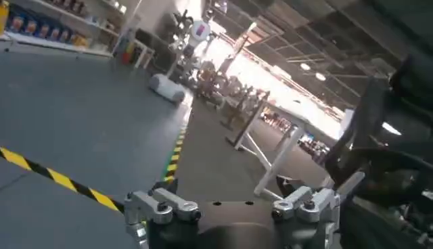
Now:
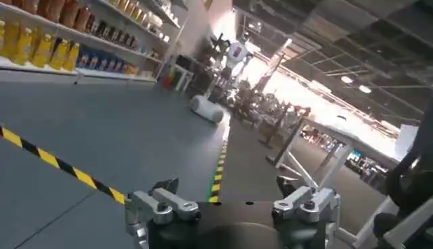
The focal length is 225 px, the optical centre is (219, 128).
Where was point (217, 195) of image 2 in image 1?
[173, 175]
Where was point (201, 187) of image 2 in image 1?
[156, 167]
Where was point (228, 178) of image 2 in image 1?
[186, 159]
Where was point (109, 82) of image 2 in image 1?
[53, 53]
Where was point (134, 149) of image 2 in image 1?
[81, 128]
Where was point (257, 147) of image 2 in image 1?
[218, 128]
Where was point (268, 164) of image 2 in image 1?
[228, 145]
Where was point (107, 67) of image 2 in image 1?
[49, 35]
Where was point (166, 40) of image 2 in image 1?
[122, 10]
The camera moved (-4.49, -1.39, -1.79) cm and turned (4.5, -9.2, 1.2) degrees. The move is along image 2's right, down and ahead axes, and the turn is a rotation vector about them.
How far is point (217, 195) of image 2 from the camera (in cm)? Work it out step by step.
Same point in image 1: (173, 175)
Lens distortion: small
With the camera's turn undone = (173, 175) rotated by (-4.5, 9.2, -1.2) degrees = (210, 193)
Parallax in x = 210 - 217 = -7 px, too small to triangulate
Depth ≈ 148.4 cm
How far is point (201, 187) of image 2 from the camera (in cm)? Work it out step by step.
Same point in image 1: (156, 167)
Lens distortion: small
With the camera's turn undone = (156, 167) rotated by (-4.5, 9.2, -1.2) degrees = (194, 185)
Parallax in x = 194 - 201 = -7 px, too small to triangulate
Depth ≈ 147.5 cm
